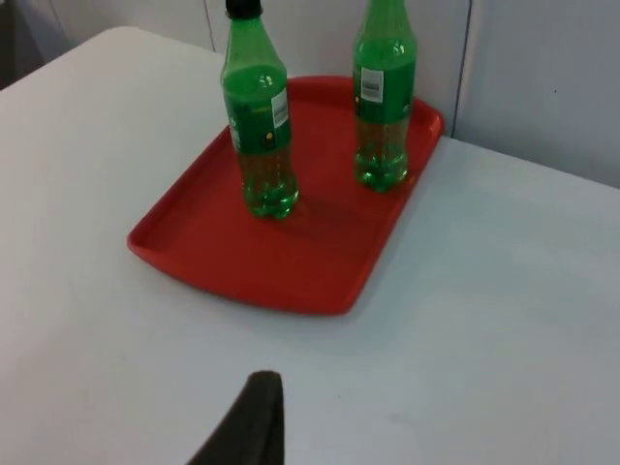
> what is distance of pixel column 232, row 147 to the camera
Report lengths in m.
0.734 meters
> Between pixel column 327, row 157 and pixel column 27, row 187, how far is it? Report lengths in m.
0.361 meters
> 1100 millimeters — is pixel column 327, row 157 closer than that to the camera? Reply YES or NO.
YES
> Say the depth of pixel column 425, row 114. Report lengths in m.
0.731 meters
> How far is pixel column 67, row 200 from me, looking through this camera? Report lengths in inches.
27.2 inches
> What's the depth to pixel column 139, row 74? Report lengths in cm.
87.4 centimeters
